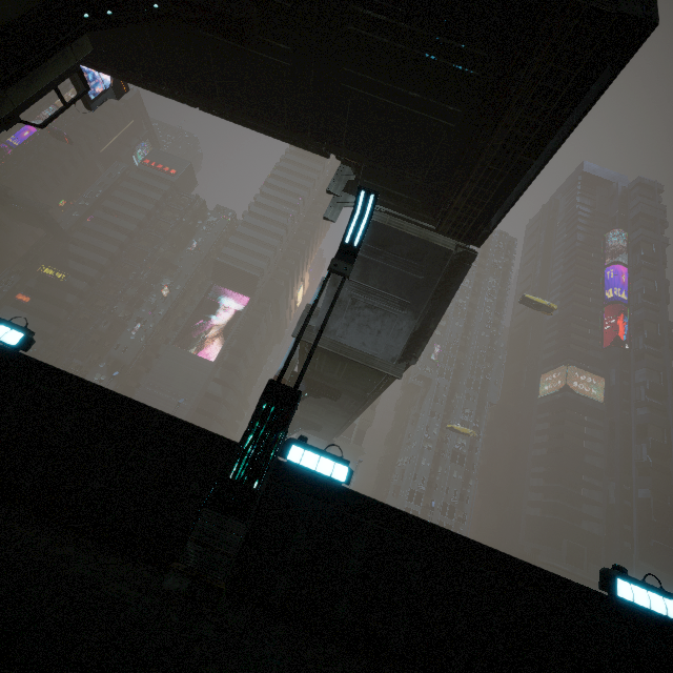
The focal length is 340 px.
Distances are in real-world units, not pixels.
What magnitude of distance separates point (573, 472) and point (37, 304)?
103m

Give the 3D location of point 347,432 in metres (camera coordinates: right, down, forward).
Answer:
(2.09, 18.19, 63.62)

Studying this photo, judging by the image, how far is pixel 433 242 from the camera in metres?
12.9

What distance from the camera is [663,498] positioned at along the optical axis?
58.6 meters

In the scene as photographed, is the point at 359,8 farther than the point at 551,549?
No

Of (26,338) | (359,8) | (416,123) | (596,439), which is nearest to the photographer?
(26,338)

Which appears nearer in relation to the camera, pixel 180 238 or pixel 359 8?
pixel 359 8

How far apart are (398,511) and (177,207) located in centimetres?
8480

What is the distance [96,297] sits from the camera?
208ft

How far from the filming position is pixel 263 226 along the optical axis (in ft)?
228

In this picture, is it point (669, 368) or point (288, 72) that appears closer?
point (288, 72)

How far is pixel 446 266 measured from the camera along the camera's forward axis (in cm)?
1304

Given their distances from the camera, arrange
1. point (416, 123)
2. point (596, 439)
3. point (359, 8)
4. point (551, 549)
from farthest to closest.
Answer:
point (596, 439)
point (551, 549)
point (416, 123)
point (359, 8)

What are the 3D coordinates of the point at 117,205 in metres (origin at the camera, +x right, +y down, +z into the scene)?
(-44.79, -26.75, 68.75)

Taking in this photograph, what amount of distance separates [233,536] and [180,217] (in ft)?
258

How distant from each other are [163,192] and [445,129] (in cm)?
7853

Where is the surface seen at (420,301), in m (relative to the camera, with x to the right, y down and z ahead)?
(3.52, -1.48, 14.16)

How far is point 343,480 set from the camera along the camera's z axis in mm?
5750

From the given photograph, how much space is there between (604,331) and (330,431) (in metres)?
74.9

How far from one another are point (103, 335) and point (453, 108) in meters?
71.0

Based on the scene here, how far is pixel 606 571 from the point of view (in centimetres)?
580

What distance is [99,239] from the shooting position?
215ft

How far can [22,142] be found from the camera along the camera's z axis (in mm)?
71000
